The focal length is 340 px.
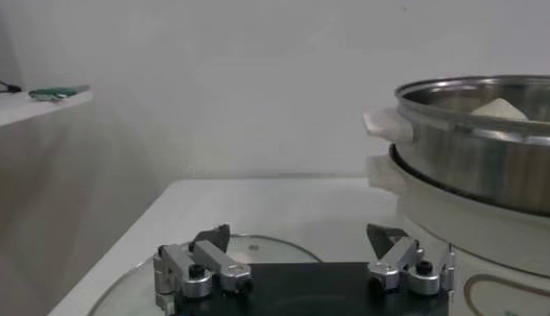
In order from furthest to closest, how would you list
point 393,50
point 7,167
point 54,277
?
point 54,277, point 7,167, point 393,50

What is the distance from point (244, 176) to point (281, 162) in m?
0.087

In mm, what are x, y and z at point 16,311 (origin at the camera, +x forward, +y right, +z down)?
(956, -710, 420)

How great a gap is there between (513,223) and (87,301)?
1.498 ft

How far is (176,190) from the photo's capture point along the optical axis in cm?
70.4

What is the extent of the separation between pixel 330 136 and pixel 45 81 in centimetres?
60.8

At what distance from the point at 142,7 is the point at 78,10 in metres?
0.131

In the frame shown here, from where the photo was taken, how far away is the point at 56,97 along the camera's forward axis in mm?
518

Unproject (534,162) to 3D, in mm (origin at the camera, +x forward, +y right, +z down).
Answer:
(246, 191, 3)

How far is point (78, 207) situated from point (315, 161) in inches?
22.39

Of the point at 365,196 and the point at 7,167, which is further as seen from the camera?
the point at 7,167

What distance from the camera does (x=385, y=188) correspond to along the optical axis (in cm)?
37.1

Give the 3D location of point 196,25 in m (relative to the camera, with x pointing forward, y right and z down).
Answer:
(0.650, -0.149, -0.253)

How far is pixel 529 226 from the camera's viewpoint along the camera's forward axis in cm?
26.1

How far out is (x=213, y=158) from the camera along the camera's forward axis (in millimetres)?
740

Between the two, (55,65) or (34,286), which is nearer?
(55,65)

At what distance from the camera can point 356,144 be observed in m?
0.696

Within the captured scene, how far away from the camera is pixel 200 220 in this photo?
0.584 meters

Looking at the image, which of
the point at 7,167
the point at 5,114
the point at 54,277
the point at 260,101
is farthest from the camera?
the point at 54,277

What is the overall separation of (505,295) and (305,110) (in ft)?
1.539

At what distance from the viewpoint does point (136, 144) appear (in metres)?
0.748

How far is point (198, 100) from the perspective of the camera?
70.1cm
